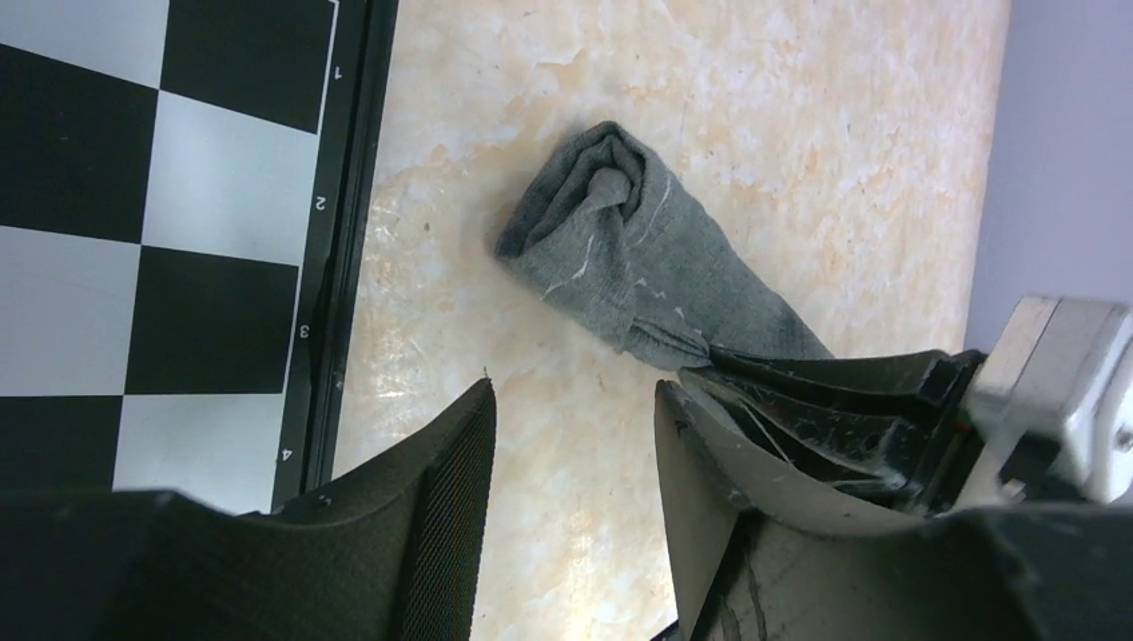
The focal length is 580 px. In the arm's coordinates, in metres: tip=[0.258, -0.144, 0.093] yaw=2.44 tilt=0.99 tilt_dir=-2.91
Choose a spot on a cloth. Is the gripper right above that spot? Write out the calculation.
Cloth: at (611, 241)
Where the gripper would land: (425, 351)
Gap right in the picture ≈ 0.079 m
Gap up in the picture ≈ 0.039 m
Picture right, in the arm's axes = (cos(yaw), sin(yaw)) = (cos(2.44), sin(2.44)) = (-0.764, 0.645)
Picture up, in the arm's axes = (-sin(yaw), cos(yaw)) = (-0.645, -0.764)
Move = gap right · picture right + gap up · picture up = 0.079 · (-0.764, 0.645) + 0.039 · (-0.645, -0.764) = (-0.086, 0.021) m
Goal = tip + move = (0.258, -0.144) + (-0.086, 0.021) = (0.172, -0.123) m
Length of the move = √((-0.086)² + 0.021²) = 0.089 m
Lined up (within 0.02 m)? 0.089 ≥ 0.02, so no
